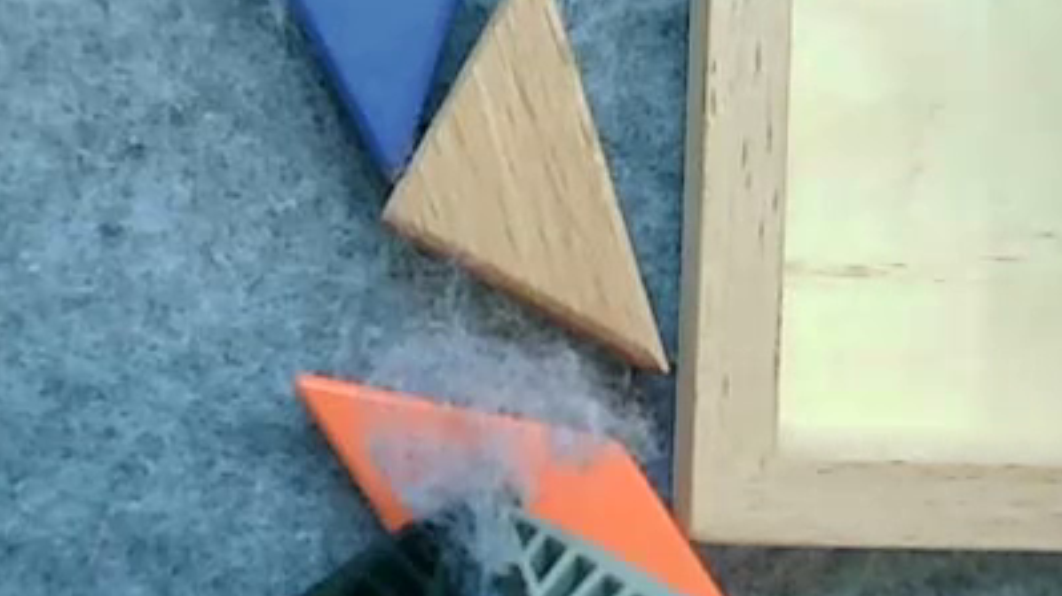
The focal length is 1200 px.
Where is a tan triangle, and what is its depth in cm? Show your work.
Location: (504, 190)
Edges: (388, 223), (602, 158)
Span in pixels = √((602 - 388)² + (223 - 158)²) = 224 px
Real span ≈ 2.3 cm
Distance from the camera = focal length × real span / span in pixels = 1200 × 2.3 / 224 = 12.3 cm
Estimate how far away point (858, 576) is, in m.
0.136
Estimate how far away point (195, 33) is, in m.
0.130
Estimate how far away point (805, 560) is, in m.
0.136
